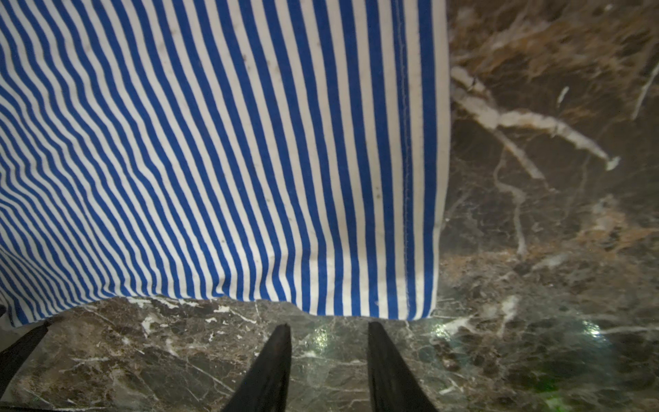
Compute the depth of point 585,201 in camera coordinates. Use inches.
Estimated at 3.8 in.
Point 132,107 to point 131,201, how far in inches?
That's roughly 2.0 in.
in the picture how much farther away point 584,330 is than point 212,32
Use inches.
Point 584,330 is 1.0 in farther back.
